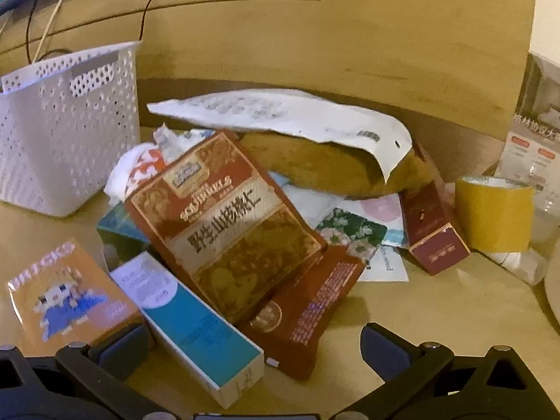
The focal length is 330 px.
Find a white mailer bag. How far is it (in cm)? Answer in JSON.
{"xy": [290, 115], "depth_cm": 27.3}
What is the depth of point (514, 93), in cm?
25.2
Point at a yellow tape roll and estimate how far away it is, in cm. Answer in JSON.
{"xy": [494, 214], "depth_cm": 23.2}
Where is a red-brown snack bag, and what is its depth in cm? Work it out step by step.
Location: (225, 224)
Edges: (169, 166), (277, 285)
Size in the image = sqrt((277 - 169)**2 + (285 - 166)**2) = 161 px
Real size ~ 12.3 cm
Depth = focal length * real size / size in the image = 330 * 12.3 / 161 = 25.2 cm
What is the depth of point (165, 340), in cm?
18.8
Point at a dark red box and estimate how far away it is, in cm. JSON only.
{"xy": [432, 234], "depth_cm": 23.5}
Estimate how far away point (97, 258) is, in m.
0.290
